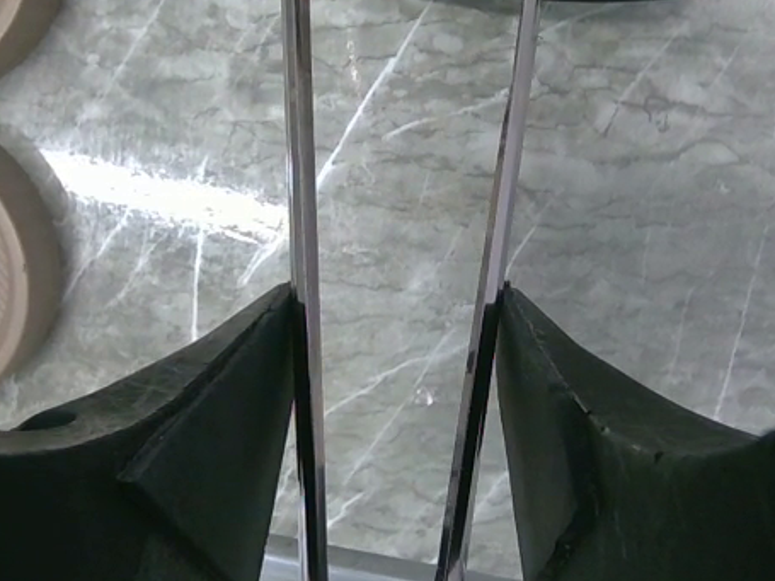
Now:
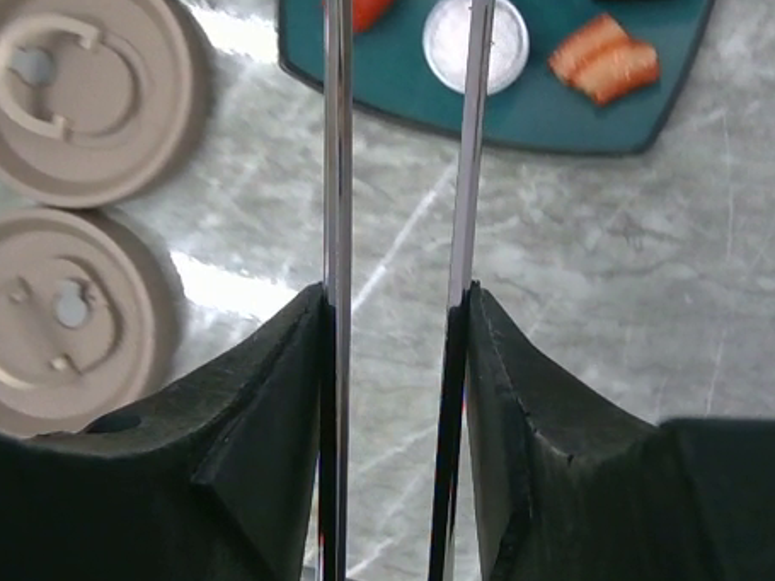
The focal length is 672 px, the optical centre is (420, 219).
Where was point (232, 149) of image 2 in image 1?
[110, 9]
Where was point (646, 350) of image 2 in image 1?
[670, 255]
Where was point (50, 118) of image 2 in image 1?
out of view
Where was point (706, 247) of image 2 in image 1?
[748, 122]
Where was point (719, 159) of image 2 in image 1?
[771, 2]
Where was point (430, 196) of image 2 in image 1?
[389, 67]
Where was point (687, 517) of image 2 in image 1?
on the gripper
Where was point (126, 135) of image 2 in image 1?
out of view
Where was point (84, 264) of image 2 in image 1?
out of view
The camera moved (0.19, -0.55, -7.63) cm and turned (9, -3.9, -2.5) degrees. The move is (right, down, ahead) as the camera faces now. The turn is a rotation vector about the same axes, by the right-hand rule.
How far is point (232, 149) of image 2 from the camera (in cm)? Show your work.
Same point in image 1: (110, 9)
Lens distortion: small
Without the rotation = (110, 9) rotated by (-9, 3.9, 2.5) degrees = (180, 113)
Disparity in x = 180 - 232 = -52 px
Pixels from centre = 180 - 420 = -240 px
Depth = (focal length × move right - pixels from centre × move ahead) / disparity = (672 × 0.19 - (-240) × (-7.63)) / (-52) = (127.68 - 1831.2) / (-52) = -1703.52 / (-52) = 32.8 cm
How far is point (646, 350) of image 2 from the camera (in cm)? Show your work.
Same point in image 1: (670, 255)
Lens distortion: small
Without the rotation = (670, 255) rotated by (-9, 3.9, 2.5) degrees = (726, 378)
Disparity in x = 726 - 646 = 80 px
Pixels from centre = 726 - 420 = 306 px
Depth = (focal length × move right - pixels from centre × move ahead) / disparity = (672 × 0.19 - 306 × (-7.63)) / 80 = (127.68 - (-2334.78)) / 80 = 2462.46 / 80 = 30.8 cm
